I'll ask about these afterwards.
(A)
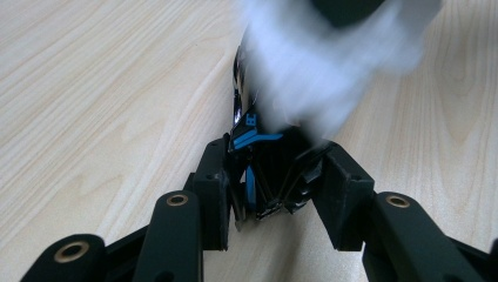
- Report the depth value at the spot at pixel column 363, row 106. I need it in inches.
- 6.4 inches
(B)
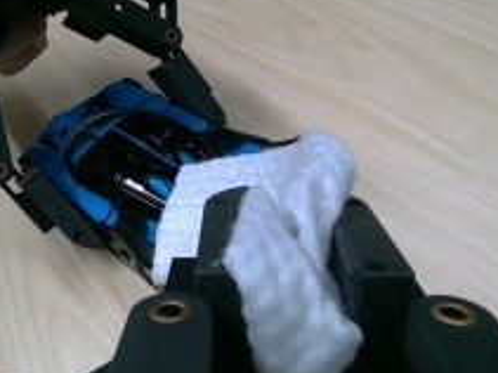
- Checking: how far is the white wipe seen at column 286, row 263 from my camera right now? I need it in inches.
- 3.1 inches
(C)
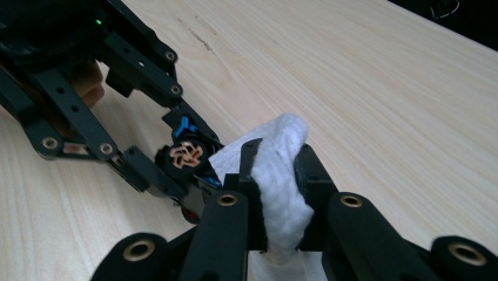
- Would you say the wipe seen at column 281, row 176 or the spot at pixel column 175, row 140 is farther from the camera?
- the spot at pixel column 175, row 140
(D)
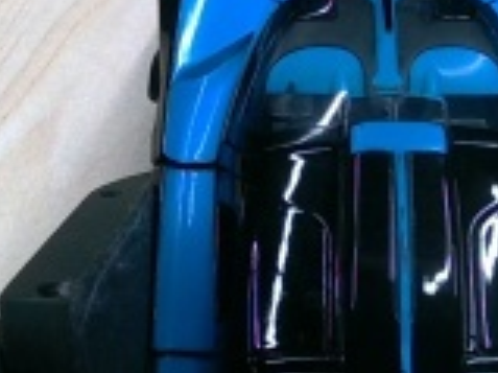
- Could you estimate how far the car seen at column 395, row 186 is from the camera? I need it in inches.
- 3.1 inches
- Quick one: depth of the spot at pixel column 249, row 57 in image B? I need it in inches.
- 11.0 inches
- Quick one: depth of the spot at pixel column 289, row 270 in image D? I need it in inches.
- 3.1 inches
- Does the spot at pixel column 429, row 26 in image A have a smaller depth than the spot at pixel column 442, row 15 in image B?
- yep
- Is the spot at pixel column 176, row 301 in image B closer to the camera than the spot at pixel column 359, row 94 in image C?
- yep
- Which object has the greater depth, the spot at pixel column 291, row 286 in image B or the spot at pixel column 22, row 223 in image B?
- the spot at pixel column 22, row 223 in image B
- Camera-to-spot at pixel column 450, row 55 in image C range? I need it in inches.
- 13.1 inches
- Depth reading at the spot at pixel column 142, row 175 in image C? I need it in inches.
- 5.2 inches
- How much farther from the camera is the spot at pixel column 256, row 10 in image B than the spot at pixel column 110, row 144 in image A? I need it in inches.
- 6.1 inches
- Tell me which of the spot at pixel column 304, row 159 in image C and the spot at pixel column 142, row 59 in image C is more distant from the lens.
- the spot at pixel column 142, row 59 in image C
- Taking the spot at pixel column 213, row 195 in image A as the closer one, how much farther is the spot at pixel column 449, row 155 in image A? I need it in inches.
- 2.7 inches
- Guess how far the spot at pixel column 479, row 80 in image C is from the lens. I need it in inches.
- 11.9 inches
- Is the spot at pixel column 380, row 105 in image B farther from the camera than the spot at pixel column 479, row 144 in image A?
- yep
